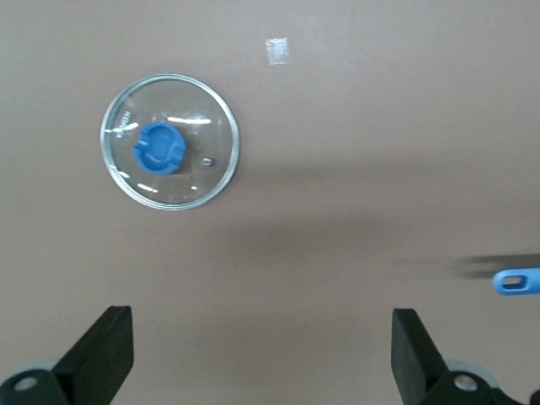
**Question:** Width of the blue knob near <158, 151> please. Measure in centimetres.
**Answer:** 5.6 centimetres

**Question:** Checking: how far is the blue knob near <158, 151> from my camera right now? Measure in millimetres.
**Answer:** 511 millimetres

